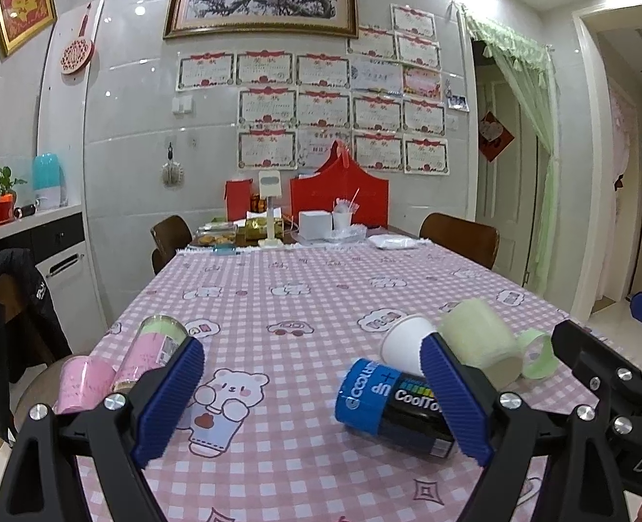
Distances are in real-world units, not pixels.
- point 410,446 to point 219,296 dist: 43.7 cm.
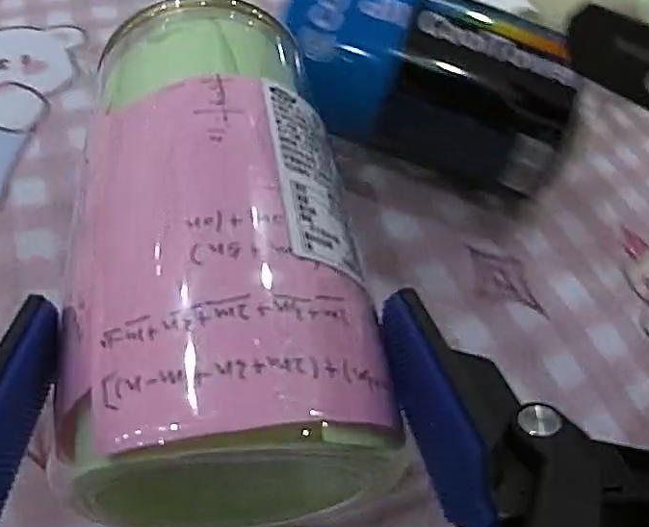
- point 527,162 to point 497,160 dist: 1.1 cm.
